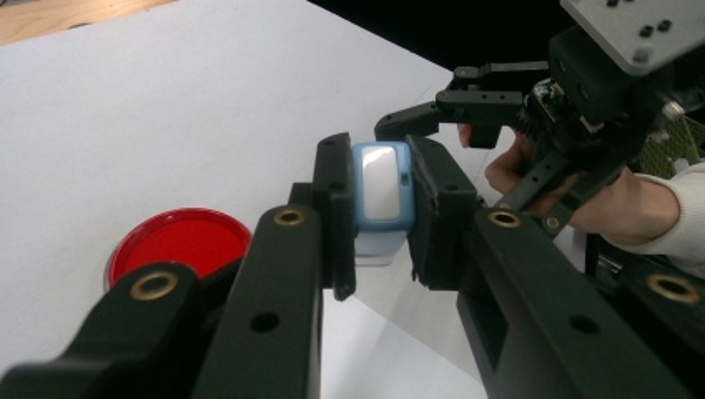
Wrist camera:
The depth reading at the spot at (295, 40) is 419mm.
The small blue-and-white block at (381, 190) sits 102mm from the camera.
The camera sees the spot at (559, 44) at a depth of 178mm.
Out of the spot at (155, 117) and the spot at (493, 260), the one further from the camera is the spot at (155, 117).
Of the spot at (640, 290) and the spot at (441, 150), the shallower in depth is the spot at (640, 290).
